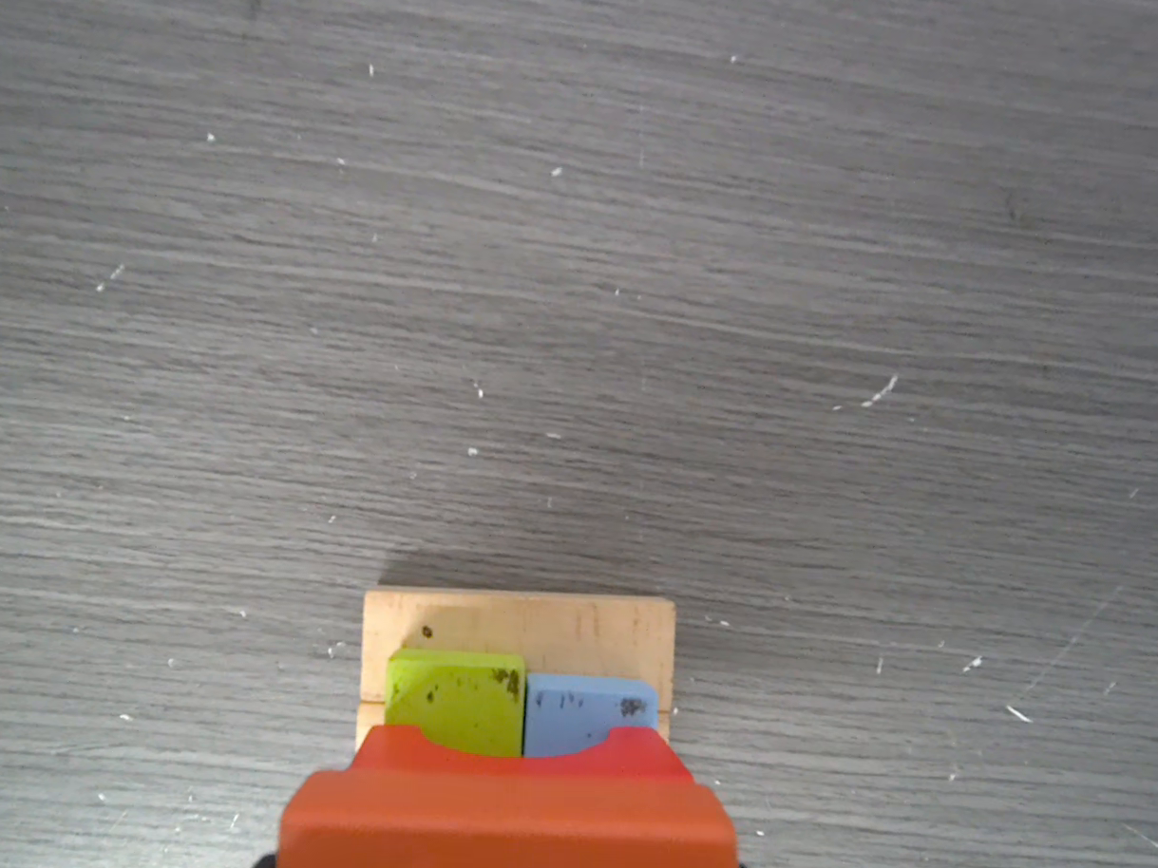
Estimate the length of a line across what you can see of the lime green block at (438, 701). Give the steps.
Real span ≈ 2.9 cm
Edge pixels: (387, 698), (523, 706)
Span in the image = √((523 − 387)² + (706 − 698)²) = 136 px
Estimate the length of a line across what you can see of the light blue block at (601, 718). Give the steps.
Real span ≈ 2.8 cm
Edge pixels: (525, 714), (657, 722)
Span in the image = √((657 − 525)² + (722 − 714)²) = 132 px
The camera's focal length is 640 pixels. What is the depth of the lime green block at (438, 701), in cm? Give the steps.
Depth = focal length × real span ÷ span in the image = 640 × 2.9 ÷ 136 = 13.6 cm
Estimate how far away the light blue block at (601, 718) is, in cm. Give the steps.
Depth = focal length × real span ÷ span in the image = 640 × 2.8 ÷ 132 = 13.6 cm
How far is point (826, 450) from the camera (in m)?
0.17
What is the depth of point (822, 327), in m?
0.17
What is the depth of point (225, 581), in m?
0.16
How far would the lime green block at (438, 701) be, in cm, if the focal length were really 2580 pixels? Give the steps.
Depth = focal length × real span ÷ span in the image = 2580 × 2.9 ÷ 136 = 55.0 cm
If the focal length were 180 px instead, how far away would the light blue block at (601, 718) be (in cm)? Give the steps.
Depth = focal length × real span ÷ span in the image = 180 × 2.8 ÷ 132 = 3.8 cm
